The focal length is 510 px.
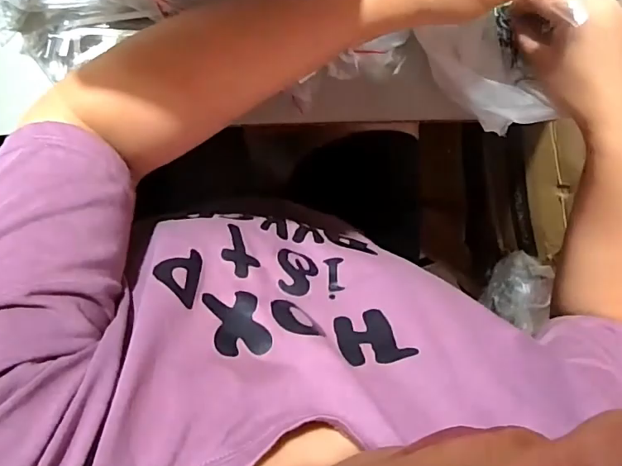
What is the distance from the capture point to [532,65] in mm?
327

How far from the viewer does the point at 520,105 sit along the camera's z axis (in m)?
0.322

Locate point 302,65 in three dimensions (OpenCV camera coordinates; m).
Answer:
(-0.005, -0.093, 0.273)

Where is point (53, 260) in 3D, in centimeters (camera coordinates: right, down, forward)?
(-11.6, 1.5, 21.0)

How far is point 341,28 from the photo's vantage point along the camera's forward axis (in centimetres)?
25.9

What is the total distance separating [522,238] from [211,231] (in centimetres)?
51.8

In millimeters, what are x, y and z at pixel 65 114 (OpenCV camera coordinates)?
(-137, -62, 254)

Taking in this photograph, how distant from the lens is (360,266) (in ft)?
1.111

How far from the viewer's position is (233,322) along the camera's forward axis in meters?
0.271

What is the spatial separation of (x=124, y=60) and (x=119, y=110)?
28 mm

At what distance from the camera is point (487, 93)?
0.313m

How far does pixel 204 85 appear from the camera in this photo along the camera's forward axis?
10.39 inches

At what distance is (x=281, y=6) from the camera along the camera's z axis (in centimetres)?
24.9

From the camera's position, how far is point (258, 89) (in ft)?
0.919
